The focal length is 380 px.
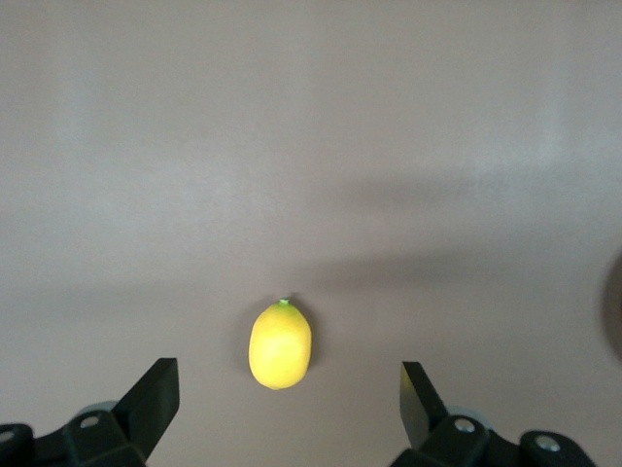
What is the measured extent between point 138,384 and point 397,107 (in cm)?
35.0

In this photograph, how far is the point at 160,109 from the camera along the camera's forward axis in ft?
1.257

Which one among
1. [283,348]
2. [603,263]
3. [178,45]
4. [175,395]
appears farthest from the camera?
[603,263]

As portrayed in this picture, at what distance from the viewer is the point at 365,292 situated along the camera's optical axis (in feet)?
1.332

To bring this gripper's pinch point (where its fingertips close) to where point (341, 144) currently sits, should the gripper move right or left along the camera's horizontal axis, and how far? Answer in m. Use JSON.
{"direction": "right", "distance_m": 0.039}

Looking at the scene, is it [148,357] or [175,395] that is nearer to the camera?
[175,395]

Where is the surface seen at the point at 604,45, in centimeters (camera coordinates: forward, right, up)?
(38.2, 29.7, 19.6)

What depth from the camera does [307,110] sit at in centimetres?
38.5

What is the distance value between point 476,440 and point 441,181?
33.0 centimetres

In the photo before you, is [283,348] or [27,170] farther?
[27,170]

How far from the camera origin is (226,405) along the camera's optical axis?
41.7cm

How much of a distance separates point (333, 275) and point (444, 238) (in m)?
0.125

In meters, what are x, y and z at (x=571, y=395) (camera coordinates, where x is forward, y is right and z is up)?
(0.422, 0.291, -0.178)

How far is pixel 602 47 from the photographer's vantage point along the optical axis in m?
0.383

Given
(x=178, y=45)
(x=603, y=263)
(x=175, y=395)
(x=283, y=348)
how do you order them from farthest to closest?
(x=603, y=263), (x=178, y=45), (x=283, y=348), (x=175, y=395)

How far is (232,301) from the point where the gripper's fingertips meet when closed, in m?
0.253

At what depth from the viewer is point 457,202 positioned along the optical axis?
397 mm

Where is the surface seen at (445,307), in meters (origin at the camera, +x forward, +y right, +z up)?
(0.409, 0.143, -0.076)

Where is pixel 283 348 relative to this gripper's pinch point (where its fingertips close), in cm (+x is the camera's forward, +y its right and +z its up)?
(18.6, -1.8, -4.1)

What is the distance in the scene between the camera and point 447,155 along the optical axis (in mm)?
392

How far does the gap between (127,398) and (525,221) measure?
407 millimetres

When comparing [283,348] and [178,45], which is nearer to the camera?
[283,348]

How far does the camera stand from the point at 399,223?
0.399 m

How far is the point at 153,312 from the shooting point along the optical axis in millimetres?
405

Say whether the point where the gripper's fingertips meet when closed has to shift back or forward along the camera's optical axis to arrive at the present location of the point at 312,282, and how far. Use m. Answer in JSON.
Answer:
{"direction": "forward", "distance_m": 0.240}

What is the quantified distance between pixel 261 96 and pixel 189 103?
75 millimetres

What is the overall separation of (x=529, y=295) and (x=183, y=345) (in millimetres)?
382
